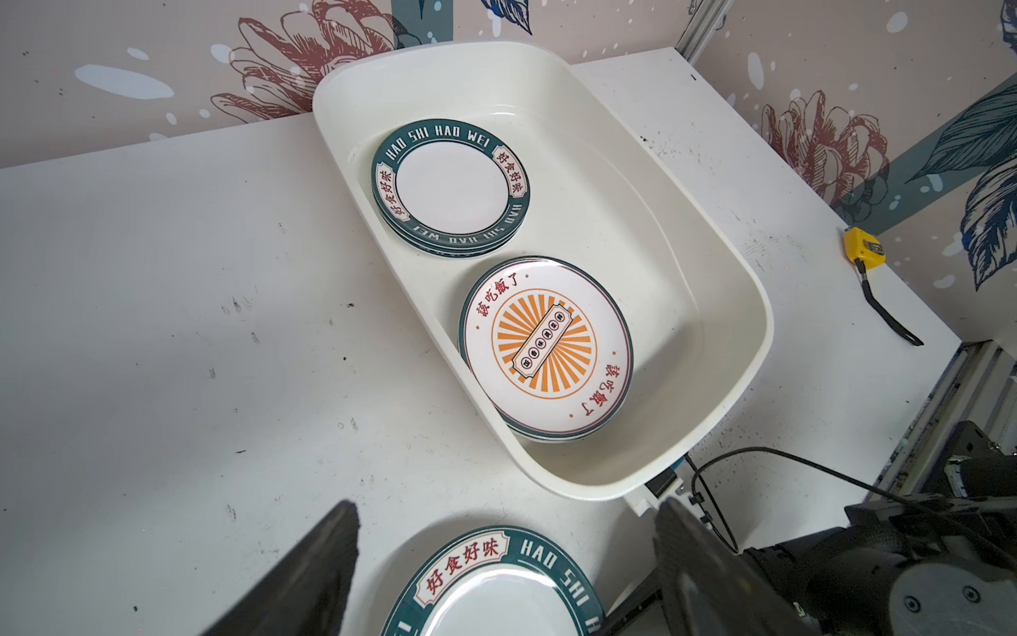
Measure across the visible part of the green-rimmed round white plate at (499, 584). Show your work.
True span ≈ 14.0 cm
Opposite edges: (410, 580), (588, 580)
Span in pixels = 588 - 410 = 178 px
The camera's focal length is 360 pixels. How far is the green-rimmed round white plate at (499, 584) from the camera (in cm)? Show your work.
Depth = focal length * true span / span in pixels = 360 * 14.0 / 178 = 28.3 cm
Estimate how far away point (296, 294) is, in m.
0.347
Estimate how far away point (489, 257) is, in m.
0.412
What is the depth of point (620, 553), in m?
0.319
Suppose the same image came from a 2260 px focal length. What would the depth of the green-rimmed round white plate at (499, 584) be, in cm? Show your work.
Depth = focal length * true span / span in pixels = 2260 * 14.0 / 178 = 177.8 cm
